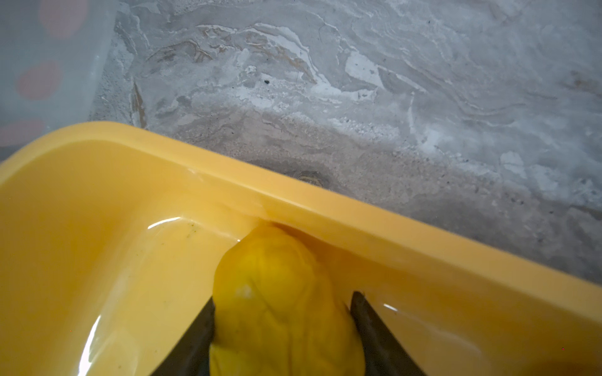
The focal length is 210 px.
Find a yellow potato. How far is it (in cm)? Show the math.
Pixel: (276, 276)
Endpoints: (213, 300), (338, 300)
Size in pixels = 338 - 213 = 125 px
Physical size: about 4.4 cm
Depth = focal length * physical size / size in pixels = 210 * 4.4 / 125 = 7.4 cm
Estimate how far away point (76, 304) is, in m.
0.126
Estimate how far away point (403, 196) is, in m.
0.129
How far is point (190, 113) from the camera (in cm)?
16.8
